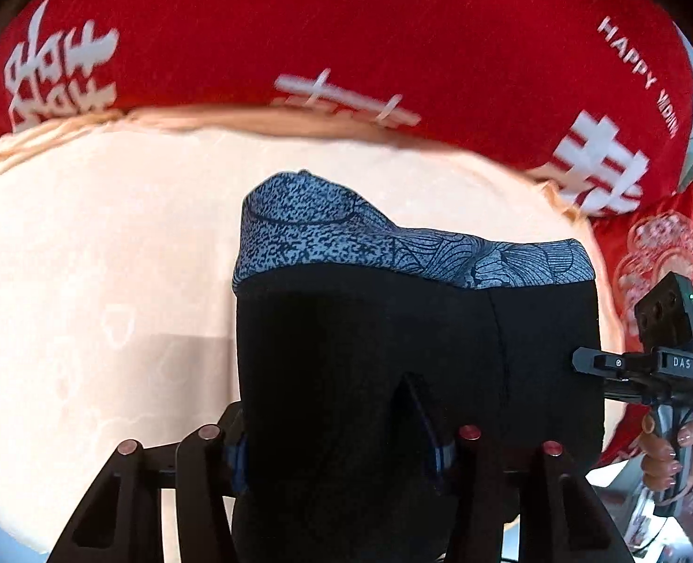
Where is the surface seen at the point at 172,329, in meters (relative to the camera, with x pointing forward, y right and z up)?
(0.192, -0.134, -0.035)

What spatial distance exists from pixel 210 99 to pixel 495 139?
13.05 inches

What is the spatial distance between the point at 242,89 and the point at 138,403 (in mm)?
285

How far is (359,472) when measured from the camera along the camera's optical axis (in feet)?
0.285

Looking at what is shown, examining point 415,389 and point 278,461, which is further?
point 415,389

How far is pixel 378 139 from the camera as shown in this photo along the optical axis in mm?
311

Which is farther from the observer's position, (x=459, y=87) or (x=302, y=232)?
(x=459, y=87)

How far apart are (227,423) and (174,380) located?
13.3 cm

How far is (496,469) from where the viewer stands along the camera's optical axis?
57mm

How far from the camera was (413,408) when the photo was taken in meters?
0.094

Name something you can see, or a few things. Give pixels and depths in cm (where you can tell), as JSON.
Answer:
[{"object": "red embroidered cushion", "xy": [662, 254]}, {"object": "black pants", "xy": [362, 357], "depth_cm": 10.2}, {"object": "blue-grey patterned waistband", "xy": [385, 244]}, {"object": "peach bedsheet", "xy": [81, 286]}]

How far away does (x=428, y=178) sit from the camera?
1.033 feet

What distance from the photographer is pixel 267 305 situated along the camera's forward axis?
100 millimetres

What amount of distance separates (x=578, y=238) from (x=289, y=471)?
602 millimetres

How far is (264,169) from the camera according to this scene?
26.9 cm

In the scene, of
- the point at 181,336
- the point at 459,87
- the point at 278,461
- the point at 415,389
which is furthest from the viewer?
the point at 459,87

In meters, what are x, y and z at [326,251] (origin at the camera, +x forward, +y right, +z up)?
(0.113, -0.008, 0.012)

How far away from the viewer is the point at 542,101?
23.3 centimetres
